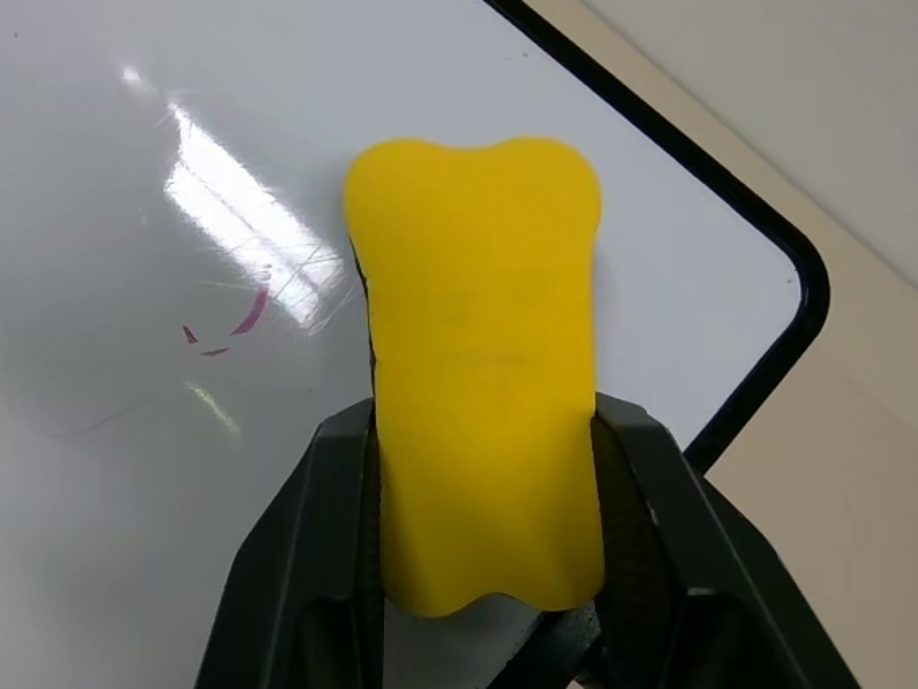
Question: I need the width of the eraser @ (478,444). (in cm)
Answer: 3.1 centimeters

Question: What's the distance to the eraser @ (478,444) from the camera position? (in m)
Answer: 0.086 meters

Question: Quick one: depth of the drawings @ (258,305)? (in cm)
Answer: 11.4 centimeters

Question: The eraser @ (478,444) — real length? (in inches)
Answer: 2.5 inches

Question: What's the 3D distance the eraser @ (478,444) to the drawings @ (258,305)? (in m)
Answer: 0.050 meters

